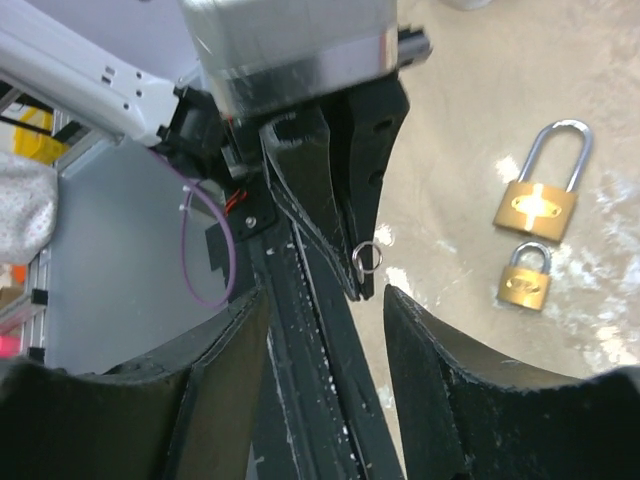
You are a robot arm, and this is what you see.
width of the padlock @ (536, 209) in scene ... 48 mm
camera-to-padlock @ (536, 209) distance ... 341 mm
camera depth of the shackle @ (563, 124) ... 365 mm
